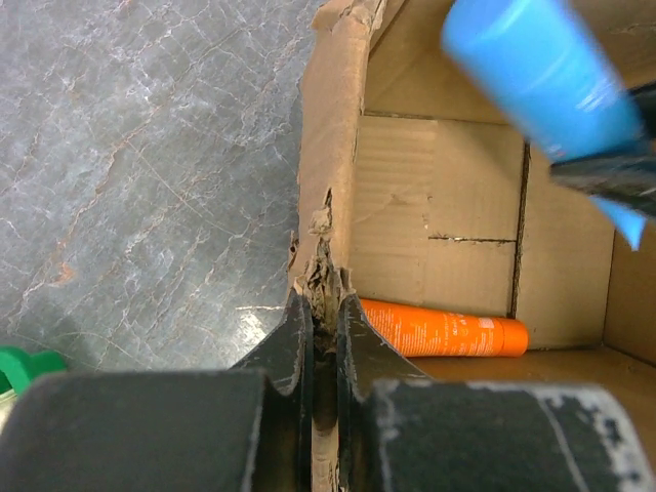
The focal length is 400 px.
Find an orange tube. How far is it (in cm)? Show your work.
Pixel: (420, 332)
Opposite edges: (440, 354), (445, 312)
Span in the image = √((445 - 440)² + (354 - 312)²) = 42 px
Real span ≈ 3.1 cm
Distance from the camera = focal length · real span / span in the image = 400 · 3.1 / 42 = 29.5 cm
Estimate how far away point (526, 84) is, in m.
0.117
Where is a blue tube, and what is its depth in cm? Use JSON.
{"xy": [529, 51], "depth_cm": 11.0}
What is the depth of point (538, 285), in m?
0.326
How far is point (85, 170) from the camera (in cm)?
31.0
